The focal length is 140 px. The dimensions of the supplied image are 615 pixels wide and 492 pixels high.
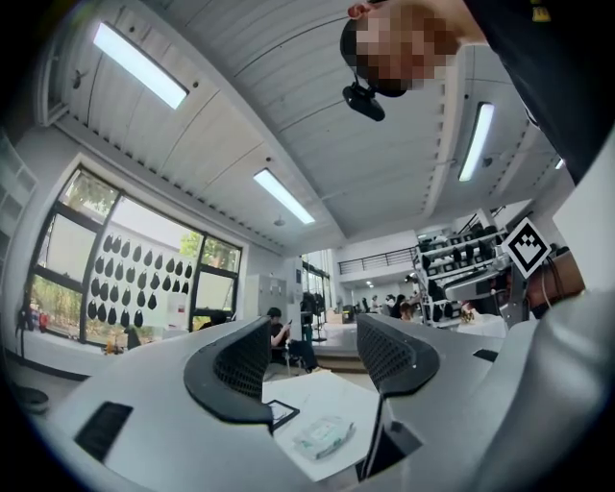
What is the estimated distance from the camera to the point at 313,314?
4.257 metres

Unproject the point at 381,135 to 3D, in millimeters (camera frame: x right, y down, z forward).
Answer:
(796, -1256, 1352)

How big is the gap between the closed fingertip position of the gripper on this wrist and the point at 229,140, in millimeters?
1943

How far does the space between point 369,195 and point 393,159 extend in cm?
75.6

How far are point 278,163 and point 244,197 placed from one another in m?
0.863

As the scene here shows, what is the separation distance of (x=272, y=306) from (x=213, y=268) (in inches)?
54.36

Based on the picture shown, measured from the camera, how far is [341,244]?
11.198ft

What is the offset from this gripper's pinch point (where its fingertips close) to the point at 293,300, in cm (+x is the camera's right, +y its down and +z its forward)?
(-54.3, 156.7, 390.9)

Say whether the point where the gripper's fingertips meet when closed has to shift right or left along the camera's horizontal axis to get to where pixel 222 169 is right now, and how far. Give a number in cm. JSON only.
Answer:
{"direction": "left", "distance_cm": 120.2}

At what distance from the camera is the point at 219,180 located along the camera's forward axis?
5.824 ft

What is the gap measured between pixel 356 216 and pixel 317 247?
126.4 centimetres

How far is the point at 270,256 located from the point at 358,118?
11.000ft

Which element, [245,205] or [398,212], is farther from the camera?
[398,212]

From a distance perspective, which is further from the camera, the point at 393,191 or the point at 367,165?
the point at 393,191

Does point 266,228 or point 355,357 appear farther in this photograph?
point 266,228

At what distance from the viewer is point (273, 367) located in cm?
213.4

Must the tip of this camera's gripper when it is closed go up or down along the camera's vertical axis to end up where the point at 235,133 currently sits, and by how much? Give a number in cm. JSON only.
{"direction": "up", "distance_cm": 126.1}

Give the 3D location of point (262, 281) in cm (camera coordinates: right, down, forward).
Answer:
(-96.2, 71.8, 270.4)

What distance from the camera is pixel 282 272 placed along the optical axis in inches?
156.20

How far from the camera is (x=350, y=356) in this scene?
7.480ft

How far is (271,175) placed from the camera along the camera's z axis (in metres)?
1.445

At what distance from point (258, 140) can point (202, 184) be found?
1.175 meters

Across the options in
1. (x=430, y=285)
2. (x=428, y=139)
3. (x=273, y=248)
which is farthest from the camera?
(x=273, y=248)

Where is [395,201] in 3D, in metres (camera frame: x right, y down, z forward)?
(1.561, -0.810, 2.445)

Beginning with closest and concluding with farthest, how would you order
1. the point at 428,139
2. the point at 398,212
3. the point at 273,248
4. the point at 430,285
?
the point at 428,139 < the point at 430,285 < the point at 398,212 < the point at 273,248

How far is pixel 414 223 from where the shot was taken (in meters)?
2.779

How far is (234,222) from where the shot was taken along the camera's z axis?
106.52 inches
